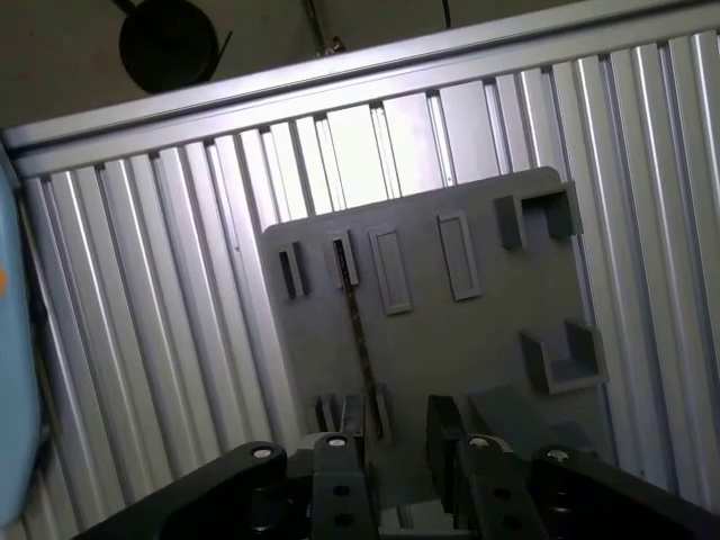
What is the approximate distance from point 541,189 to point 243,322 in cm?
21.6

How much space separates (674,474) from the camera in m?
0.322

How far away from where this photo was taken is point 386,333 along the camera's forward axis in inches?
12.16

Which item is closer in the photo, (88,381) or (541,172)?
(541,172)

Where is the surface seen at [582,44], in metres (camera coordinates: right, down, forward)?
(0.151, -0.157, 0.299)

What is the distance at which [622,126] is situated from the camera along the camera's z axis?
303mm

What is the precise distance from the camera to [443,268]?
0.997 ft

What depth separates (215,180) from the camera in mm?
312

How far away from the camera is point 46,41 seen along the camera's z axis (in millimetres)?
1124

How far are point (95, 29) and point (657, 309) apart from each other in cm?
135.5

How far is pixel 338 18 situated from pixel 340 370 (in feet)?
3.361

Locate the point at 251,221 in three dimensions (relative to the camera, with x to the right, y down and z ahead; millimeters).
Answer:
(-77, -38, 312)

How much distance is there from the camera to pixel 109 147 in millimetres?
309

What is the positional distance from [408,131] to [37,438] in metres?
0.330

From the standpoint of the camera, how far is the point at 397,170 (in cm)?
30.8

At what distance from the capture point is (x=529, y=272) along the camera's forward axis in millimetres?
304

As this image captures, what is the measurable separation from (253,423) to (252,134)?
206mm

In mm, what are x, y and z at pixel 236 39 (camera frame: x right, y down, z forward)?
(-310, -587, 1103)

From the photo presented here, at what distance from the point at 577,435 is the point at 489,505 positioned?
0.819ft

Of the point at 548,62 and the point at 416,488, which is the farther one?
the point at 416,488
